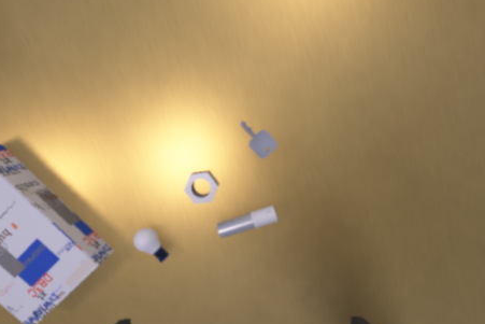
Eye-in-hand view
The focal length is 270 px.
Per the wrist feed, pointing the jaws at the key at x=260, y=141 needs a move up.
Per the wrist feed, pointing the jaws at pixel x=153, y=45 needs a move up.
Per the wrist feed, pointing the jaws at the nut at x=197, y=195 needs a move up.
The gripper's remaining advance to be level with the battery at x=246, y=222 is 16.2 centimetres.
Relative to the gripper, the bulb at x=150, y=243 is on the left.
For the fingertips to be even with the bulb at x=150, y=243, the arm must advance 15.9 centimetres.
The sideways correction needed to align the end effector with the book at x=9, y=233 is 23.9 centimetres to the left.
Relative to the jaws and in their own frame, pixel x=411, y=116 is 17.9 centimetres to the right, 10.0 centimetres up and 17.8 centimetres forward.
